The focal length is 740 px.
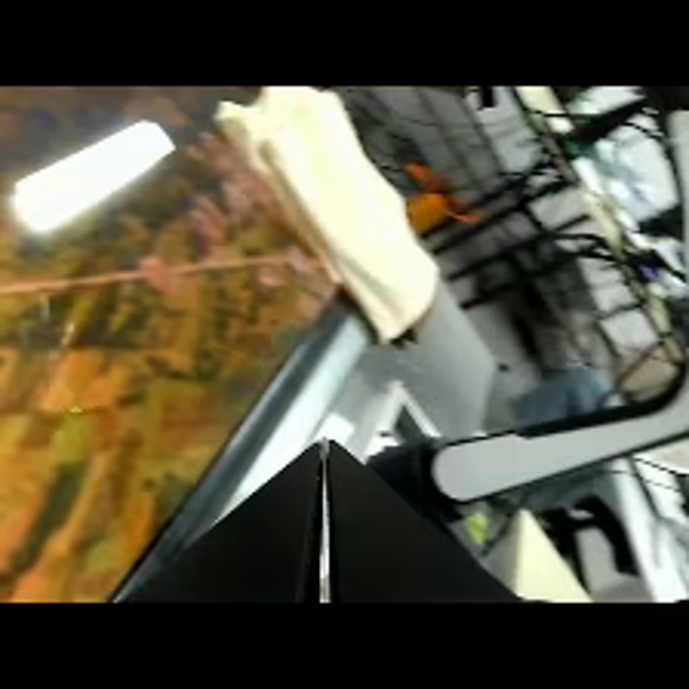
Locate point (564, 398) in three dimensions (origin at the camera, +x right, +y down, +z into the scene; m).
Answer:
(0.847, 0.149, 2.570)

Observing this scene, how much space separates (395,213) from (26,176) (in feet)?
1.948

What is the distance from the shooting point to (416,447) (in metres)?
0.734

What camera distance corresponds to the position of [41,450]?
51.9cm

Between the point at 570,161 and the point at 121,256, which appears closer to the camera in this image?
the point at 121,256

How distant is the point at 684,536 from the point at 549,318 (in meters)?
2.337

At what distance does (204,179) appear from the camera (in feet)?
2.602

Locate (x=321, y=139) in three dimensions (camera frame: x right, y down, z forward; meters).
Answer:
(0.000, -0.286, 0.977)

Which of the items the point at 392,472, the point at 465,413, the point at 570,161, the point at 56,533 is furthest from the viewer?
the point at 570,161

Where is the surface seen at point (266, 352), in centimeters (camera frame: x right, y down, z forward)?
(-5.7, -0.4, 76.7)

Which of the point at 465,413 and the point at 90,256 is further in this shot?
the point at 465,413

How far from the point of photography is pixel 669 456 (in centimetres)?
179.5

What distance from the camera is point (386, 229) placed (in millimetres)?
1019

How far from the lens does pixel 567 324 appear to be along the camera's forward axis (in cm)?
390.9

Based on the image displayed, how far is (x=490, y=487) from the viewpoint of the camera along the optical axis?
688 mm

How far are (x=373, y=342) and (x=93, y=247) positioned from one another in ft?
1.377

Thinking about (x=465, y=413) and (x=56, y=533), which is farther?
(x=465, y=413)

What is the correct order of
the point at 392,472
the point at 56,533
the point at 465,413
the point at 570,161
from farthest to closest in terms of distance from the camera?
1. the point at 570,161
2. the point at 465,413
3. the point at 392,472
4. the point at 56,533

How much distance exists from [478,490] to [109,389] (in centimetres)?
34.8

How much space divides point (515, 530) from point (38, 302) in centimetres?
70.2

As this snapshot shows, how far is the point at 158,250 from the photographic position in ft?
2.271

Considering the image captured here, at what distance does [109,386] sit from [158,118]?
1.072ft

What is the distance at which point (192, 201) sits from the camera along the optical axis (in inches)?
30.03
